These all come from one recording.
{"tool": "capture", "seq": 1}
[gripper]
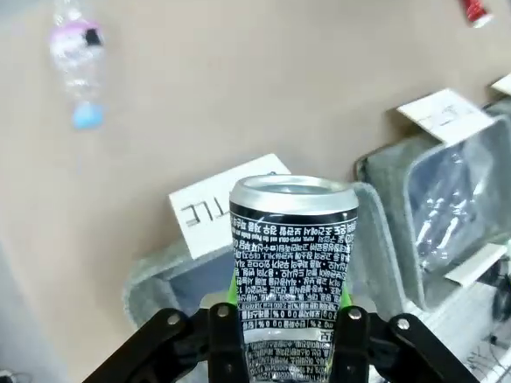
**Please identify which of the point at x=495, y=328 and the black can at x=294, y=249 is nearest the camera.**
black can at x=294, y=249

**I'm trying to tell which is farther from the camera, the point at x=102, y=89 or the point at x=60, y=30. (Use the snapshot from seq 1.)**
point at x=102, y=89

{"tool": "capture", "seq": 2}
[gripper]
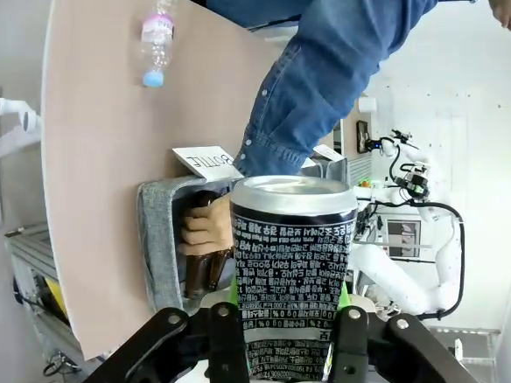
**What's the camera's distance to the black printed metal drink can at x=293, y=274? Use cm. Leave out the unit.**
10.8

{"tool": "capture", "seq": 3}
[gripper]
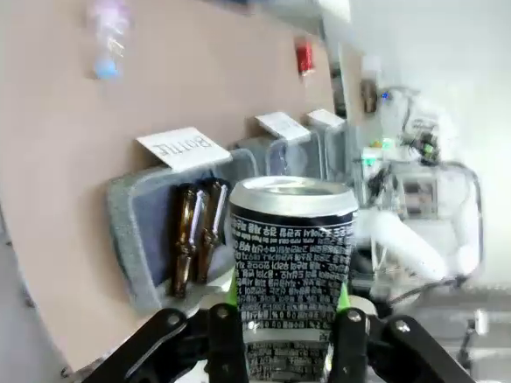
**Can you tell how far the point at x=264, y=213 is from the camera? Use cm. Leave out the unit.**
10.3

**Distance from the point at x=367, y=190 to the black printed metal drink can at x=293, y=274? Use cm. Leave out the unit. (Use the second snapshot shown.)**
228.8

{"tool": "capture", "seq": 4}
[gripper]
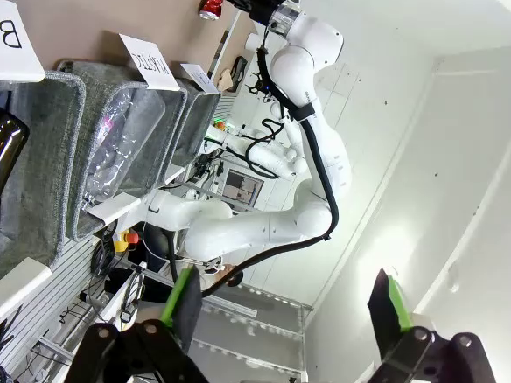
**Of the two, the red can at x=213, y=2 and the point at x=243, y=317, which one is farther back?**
point at x=243, y=317

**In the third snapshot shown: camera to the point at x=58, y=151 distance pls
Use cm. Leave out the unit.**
37.4

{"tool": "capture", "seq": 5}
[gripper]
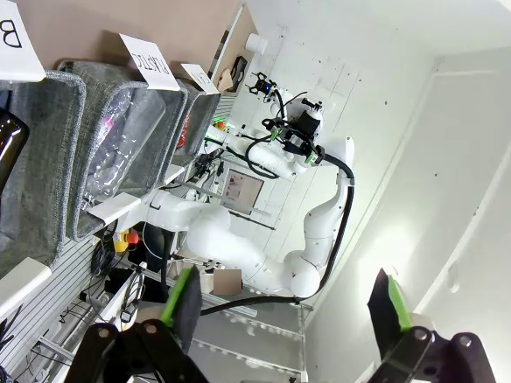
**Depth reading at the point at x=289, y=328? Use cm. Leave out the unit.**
380.4

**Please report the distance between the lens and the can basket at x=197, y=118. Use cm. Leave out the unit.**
89.6

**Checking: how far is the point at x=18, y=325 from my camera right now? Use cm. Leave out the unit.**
55.9

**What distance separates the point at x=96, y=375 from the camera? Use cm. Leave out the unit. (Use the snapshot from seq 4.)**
7.9

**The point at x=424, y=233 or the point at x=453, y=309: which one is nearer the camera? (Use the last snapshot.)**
point at x=453, y=309

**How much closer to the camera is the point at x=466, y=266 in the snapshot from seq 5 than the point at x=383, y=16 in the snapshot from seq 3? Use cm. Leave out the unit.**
130.1

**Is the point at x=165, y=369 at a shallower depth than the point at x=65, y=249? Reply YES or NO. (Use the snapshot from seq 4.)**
YES

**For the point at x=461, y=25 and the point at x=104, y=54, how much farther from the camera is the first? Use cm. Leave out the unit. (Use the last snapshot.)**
166.4

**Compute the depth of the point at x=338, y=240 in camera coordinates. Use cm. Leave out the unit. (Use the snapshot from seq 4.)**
392.4

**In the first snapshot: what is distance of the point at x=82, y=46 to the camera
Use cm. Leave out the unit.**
27.1

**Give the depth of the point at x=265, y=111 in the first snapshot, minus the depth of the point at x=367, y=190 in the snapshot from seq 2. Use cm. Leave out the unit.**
-186.6

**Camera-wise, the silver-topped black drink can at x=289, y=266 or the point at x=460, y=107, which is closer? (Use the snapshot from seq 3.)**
silver-topped black drink can at x=289, y=266

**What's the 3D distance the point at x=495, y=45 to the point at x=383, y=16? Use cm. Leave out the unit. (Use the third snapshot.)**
134.1

